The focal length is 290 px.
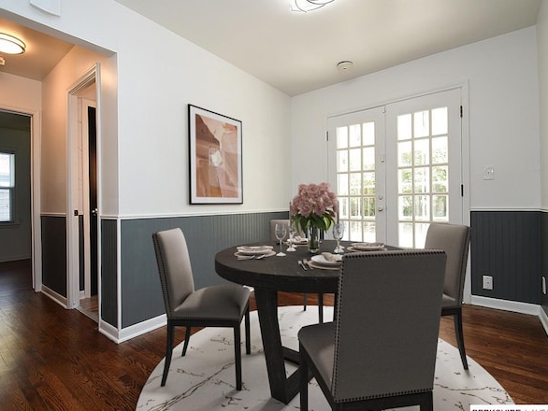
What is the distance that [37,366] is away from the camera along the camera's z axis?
1934 millimetres

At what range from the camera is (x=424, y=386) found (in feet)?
3.22

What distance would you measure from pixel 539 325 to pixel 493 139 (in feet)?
5.56

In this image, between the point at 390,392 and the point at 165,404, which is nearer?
the point at 390,392

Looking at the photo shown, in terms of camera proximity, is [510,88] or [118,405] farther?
[510,88]

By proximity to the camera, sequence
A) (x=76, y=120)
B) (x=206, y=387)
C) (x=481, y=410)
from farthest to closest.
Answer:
(x=76, y=120) → (x=206, y=387) → (x=481, y=410)

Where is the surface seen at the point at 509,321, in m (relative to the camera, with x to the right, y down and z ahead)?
(2.03, 1.00, 2.47)

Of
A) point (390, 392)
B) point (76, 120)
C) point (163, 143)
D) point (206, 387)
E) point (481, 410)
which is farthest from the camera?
point (76, 120)

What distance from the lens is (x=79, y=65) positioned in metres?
2.88

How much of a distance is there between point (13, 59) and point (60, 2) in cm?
177

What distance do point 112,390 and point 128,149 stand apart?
5.51ft

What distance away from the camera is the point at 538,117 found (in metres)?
2.58

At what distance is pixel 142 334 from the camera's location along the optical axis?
242cm

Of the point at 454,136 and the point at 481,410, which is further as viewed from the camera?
the point at 454,136

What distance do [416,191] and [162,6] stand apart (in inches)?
118

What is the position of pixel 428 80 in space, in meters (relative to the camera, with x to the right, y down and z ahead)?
(1.69, -1.36, 3.18)

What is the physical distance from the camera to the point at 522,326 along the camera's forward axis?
2365 mm

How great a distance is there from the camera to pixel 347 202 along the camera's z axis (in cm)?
379

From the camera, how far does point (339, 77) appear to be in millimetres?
3675

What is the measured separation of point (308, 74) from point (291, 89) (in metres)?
0.51

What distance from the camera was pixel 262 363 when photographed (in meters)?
1.90

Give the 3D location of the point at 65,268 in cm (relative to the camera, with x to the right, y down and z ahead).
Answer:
(-221, 67, 317)

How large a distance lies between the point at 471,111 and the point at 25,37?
168 inches
